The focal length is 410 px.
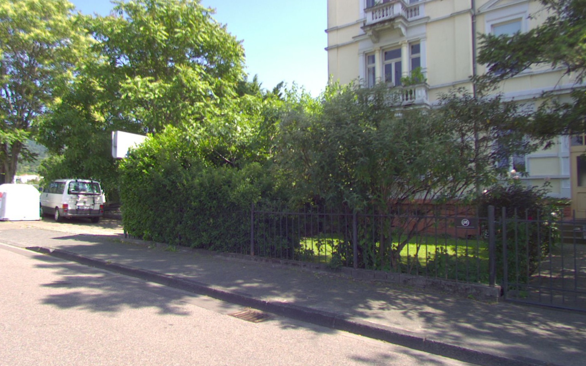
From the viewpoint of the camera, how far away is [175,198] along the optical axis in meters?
9.64

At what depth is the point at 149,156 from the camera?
33.6 feet

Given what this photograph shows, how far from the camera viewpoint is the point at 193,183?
916cm

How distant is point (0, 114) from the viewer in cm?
2172

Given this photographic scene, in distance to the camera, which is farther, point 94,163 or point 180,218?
point 94,163

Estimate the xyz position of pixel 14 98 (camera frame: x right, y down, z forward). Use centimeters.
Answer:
(-1769, -523, 2409)

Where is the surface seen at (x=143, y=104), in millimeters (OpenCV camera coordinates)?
(-6990, -3551, 18311)

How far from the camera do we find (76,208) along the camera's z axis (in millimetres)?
16297

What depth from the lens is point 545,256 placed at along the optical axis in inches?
348

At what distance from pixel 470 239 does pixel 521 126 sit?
9584 mm

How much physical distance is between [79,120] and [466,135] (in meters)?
16.0

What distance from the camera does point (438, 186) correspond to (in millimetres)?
6415

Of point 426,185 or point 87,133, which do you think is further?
point 87,133

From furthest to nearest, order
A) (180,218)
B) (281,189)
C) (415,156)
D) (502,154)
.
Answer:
(180,218)
(281,189)
(415,156)
(502,154)

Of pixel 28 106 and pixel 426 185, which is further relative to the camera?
pixel 28 106

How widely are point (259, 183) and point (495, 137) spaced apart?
4.80m

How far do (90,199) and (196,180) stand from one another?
9952 mm

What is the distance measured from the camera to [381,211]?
24.5 ft

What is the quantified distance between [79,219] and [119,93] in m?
5.77

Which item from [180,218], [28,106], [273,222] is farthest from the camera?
[28,106]

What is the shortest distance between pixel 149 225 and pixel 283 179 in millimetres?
3726

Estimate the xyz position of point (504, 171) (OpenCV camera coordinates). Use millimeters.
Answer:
(2906, -158, 6004)

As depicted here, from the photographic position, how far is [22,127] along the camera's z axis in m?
23.5
